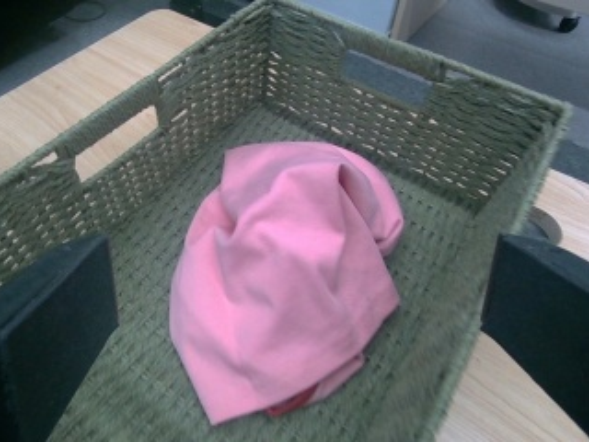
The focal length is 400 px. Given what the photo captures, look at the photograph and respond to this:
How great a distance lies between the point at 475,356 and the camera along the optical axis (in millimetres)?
302

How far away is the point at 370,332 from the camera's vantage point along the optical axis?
27.9cm

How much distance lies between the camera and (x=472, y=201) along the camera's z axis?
377 mm

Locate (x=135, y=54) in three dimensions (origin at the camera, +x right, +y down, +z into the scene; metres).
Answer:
(-0.204, -0.213, 0.495)

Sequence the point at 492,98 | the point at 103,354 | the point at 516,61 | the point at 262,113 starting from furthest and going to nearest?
1. the point at 516,61
2. the point at 262,113
3. the point at 492,98
4. the point at 103,354

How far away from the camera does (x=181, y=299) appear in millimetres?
281

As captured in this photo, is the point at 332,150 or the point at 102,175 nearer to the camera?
the point at 102,175

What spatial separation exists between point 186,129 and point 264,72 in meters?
0.114

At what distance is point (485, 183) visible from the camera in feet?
1.178

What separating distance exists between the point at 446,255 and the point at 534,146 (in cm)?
10.5

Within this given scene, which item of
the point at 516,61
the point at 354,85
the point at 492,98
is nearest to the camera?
the point at 492,98

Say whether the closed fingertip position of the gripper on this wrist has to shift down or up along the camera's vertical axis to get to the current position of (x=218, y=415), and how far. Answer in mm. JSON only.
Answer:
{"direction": "down", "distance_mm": 116}

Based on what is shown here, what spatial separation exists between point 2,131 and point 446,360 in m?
0.464

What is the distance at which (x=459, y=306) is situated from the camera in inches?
8.86

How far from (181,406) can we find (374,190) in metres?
0.213

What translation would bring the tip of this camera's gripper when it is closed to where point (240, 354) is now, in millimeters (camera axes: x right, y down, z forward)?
(-35, 80, 143)

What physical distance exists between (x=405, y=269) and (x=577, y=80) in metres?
1.635

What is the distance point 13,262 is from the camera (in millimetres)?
252

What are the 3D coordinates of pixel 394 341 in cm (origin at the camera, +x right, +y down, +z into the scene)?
(7.2, 8.8, 29.7)

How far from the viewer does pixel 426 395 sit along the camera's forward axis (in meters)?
0.184

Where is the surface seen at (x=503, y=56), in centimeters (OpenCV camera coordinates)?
(80.8, -64.1, 161.0)

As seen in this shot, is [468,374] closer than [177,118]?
Yes

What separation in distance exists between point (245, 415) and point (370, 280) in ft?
0.408

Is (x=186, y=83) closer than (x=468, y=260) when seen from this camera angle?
No

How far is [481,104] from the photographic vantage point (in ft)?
1.024

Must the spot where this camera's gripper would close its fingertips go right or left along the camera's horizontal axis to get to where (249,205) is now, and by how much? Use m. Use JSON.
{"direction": "left", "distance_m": 0.031}

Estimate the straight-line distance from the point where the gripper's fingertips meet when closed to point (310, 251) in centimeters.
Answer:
15.0
